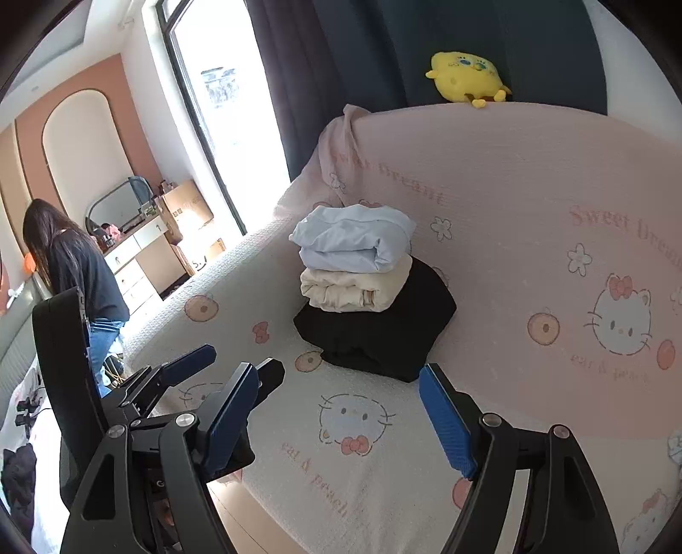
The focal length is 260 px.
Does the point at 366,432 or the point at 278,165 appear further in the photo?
the point at 278,165

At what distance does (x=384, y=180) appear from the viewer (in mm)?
577

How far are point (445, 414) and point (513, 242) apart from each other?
48.7 cm

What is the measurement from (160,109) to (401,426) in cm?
191.1

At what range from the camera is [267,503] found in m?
0.31

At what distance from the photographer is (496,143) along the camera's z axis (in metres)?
0.37

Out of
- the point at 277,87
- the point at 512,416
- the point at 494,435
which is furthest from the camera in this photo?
the point at 277,87

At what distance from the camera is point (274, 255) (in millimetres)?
494

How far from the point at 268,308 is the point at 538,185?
584 mm

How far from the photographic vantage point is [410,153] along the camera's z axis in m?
0.50

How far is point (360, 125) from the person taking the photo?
53.8 cm

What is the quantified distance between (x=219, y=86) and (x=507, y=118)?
1513mm

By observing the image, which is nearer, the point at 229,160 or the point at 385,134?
the point at 385,134

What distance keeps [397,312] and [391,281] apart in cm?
6.7

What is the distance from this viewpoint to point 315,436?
38.6 cm

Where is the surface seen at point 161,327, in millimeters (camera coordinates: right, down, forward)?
(-301, 57, 363)

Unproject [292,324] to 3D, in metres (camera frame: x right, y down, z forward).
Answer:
(-0.105, 0.066, 0.555)

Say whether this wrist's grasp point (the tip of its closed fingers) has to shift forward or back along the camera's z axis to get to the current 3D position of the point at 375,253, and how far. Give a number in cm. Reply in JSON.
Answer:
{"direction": "forward", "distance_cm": 22.5}

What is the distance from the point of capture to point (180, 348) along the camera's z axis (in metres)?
0.38

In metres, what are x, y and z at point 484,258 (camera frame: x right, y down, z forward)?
(0.303, -0.075, 0.492)

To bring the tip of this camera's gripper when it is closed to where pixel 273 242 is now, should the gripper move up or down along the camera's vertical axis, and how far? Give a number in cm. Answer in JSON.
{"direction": "up", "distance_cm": 13.8}

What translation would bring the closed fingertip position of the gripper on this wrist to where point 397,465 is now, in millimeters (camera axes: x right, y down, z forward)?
(81, 213, 185)

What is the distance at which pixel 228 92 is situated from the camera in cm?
106.6

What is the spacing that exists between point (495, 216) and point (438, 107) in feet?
0.85

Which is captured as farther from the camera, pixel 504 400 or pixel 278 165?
pixel 278 165

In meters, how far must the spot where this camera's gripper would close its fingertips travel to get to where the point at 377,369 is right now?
0.31

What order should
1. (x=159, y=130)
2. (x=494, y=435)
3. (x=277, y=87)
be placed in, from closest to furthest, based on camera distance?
(x=494, y=435), (x=277, y=87), (x=159, y=130)
